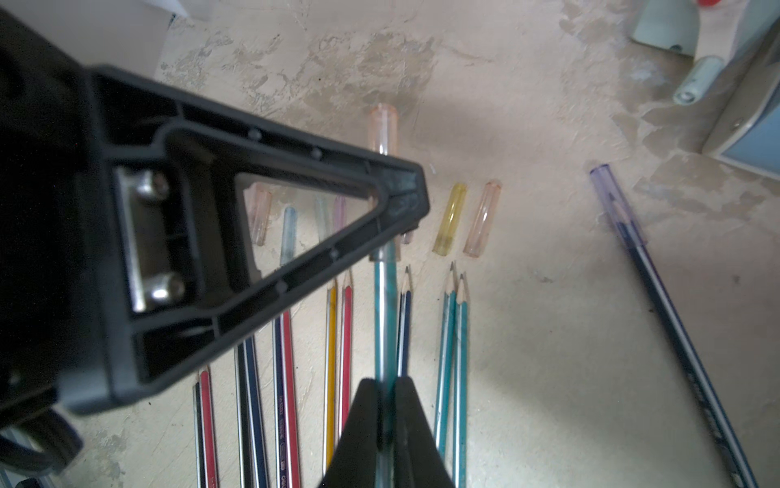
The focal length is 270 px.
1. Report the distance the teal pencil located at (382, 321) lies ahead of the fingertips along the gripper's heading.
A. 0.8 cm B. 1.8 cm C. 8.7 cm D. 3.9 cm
B. 1.8 cm
